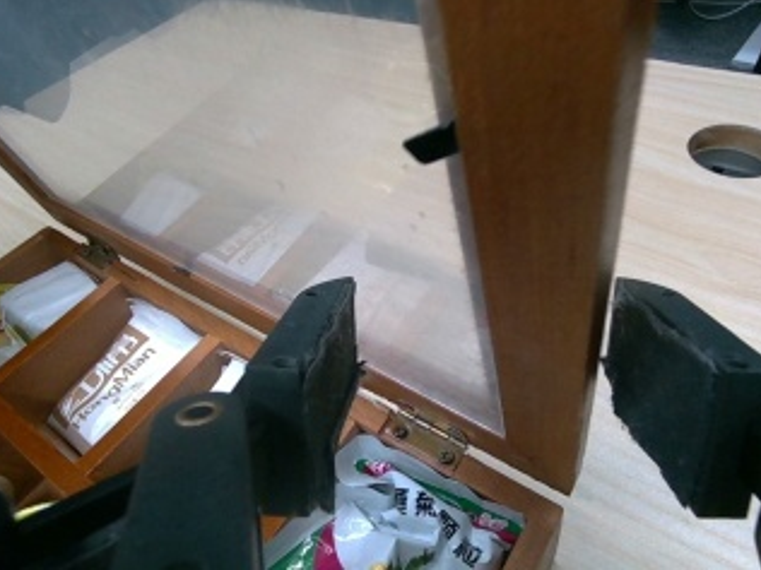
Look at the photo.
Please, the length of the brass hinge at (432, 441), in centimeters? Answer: About 2.5 centimeters.
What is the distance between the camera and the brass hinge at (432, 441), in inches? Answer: About 5.9 inches.
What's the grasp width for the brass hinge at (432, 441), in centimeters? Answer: About 1.2 centimeters.
